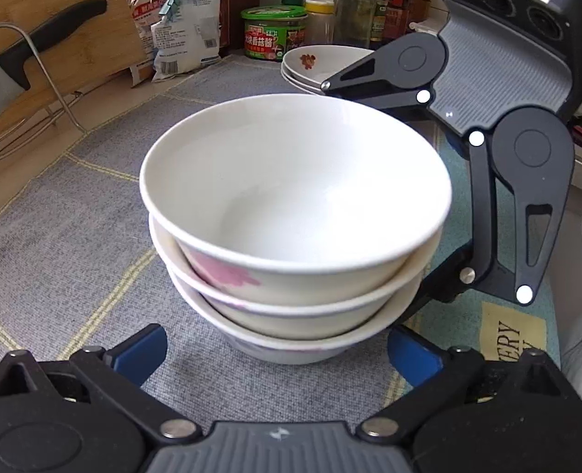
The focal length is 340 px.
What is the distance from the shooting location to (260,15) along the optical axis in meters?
0.425

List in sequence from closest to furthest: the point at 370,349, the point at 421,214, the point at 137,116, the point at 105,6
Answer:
the point at 421,214
the point at 370,349
the point at 105,6
the point at 137,116

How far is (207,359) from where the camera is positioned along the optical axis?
15.4cm

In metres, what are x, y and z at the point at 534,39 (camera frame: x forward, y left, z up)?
(0.103, -0.107, 0.087)

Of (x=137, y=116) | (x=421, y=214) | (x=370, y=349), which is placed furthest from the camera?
(x=137, y=116)

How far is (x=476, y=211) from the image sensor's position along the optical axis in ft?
0.442

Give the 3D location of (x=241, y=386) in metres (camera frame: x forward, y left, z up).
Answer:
(0.147, 0.023, -0.069)

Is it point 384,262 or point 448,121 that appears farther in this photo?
point 448,121

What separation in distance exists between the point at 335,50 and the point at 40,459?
1.552ft

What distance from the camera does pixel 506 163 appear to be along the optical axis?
128 millimetres

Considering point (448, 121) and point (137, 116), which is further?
point (137, 116)

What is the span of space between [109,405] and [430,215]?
105 mm

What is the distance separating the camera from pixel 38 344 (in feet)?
0.471

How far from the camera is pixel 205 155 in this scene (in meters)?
0.141

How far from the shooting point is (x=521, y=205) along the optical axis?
122 mm

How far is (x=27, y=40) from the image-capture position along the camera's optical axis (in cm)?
19.2

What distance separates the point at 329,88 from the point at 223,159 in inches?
3.95

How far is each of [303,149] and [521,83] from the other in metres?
0.112

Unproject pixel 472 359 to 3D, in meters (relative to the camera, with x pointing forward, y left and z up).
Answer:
(0.089, -0.055, -0.037)

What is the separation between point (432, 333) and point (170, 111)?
12.82 inches

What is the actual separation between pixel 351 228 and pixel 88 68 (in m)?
0.311

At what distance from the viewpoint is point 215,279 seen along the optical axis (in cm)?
9.4

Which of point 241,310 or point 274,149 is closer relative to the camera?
point 241,310
